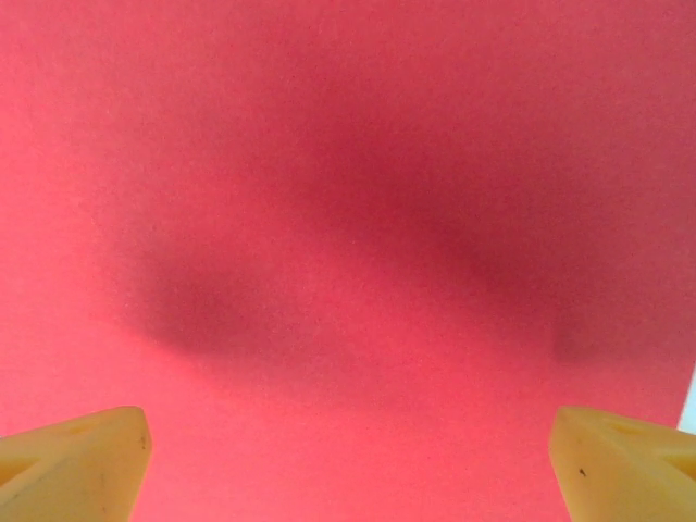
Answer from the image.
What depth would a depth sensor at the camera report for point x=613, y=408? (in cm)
11.3cm.

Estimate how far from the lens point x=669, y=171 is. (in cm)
I'd say 8.7cm.

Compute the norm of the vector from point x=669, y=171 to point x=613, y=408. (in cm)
6.3cm

